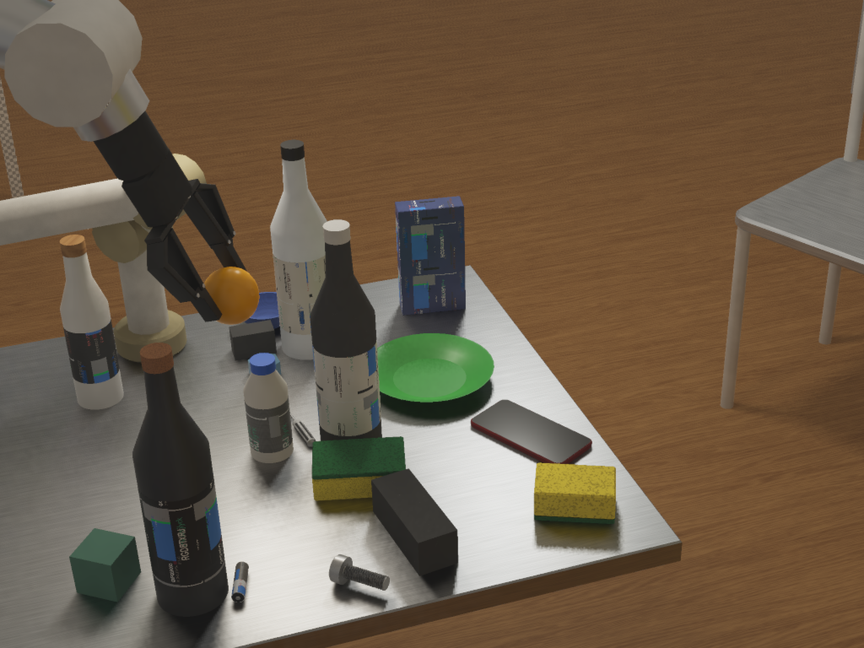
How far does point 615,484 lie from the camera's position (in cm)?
149.9

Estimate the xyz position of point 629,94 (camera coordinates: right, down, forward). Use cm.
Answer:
(67.7, -78.4, 455.9)

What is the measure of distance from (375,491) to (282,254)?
15.57 inches

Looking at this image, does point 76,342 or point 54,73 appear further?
point 76,342

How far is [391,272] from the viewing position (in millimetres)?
3481

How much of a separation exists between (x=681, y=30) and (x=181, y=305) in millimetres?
2632

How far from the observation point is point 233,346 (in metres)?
1.82

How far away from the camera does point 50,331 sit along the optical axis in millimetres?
3263

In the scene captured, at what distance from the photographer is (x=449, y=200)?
1867 mm

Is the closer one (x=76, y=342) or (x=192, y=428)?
(x=192, y=428)

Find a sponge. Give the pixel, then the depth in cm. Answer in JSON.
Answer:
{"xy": [575, 493], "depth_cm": 148.5}

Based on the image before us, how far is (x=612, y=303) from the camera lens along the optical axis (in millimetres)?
3305

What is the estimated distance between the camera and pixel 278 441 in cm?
160.5

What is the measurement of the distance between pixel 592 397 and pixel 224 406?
1.36m

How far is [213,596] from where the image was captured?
54.64 inches

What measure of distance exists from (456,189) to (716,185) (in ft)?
2.50

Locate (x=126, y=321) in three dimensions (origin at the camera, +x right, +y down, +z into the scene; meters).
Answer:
(-0.426, -0.004, 1.859)

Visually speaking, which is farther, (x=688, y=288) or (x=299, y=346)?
(x=688, y=288)

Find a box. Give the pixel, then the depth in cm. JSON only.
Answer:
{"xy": [430, 255], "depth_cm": 188.0}
